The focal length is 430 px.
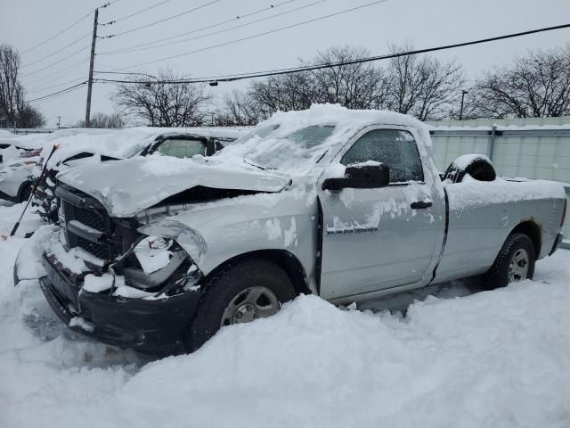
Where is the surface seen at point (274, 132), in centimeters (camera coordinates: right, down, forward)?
(-10, -77, 406)

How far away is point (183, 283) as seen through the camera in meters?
2.51

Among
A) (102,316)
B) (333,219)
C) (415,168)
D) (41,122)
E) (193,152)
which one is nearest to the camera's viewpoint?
(102,316)

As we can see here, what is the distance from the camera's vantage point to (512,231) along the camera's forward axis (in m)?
4.64

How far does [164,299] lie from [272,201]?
3.08ft

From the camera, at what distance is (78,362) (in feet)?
9.36

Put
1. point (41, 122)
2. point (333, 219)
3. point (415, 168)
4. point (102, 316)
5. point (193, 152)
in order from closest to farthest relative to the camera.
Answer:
point (102, 316), point (333, 219), point (415, 168), point (193, 152), point (41, 122)

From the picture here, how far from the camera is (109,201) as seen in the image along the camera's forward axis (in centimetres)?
258

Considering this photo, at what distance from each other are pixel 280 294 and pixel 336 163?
107cm

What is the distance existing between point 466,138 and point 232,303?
878 centimetres

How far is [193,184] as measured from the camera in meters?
2.69

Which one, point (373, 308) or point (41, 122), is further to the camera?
point (41, 122)

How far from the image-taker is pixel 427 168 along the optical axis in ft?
12.5

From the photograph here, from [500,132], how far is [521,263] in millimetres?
5289

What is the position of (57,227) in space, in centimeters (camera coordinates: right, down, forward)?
(-194, 12, 369)

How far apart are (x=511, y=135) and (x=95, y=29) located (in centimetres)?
2617

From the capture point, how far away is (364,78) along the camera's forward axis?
3931 cm

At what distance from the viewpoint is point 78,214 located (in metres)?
3.01

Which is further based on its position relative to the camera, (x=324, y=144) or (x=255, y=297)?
(x=324, y=144)

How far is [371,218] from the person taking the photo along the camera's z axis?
3.31 meters

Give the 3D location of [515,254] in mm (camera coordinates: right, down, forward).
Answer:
(2477, 436, 4652)

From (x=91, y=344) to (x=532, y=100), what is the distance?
41.8 m
